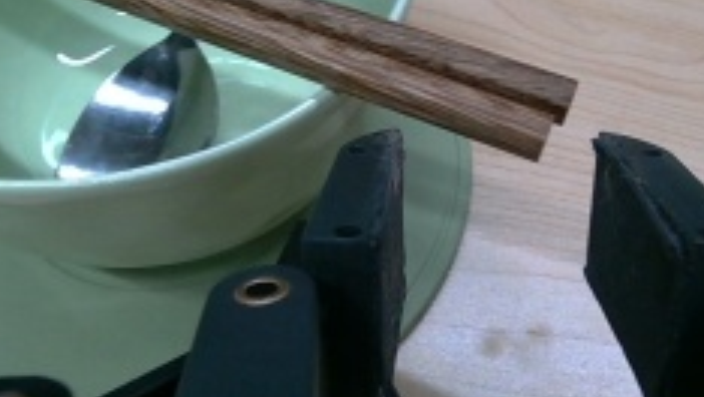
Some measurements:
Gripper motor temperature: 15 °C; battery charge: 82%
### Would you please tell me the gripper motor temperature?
15 °C

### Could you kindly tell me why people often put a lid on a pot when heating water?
A lid keeps heat and steam in, so the water boils faster.

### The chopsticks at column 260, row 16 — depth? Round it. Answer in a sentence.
I'd say 4 in.

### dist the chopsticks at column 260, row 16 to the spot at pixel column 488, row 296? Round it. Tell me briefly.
approx 4 in

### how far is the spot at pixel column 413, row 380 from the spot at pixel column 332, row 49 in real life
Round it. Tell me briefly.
approx 4 in

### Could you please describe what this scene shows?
A pale green bowl holding a metal spoon sits on a matching green plate, with brown wooden chopsticks lying across the top. They are on a light wooden surface. The dark jaws of a gripper reach in from the bottom and right of the view.

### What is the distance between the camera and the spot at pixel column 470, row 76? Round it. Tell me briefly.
Close to 3 in.

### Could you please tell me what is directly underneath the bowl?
A green plate

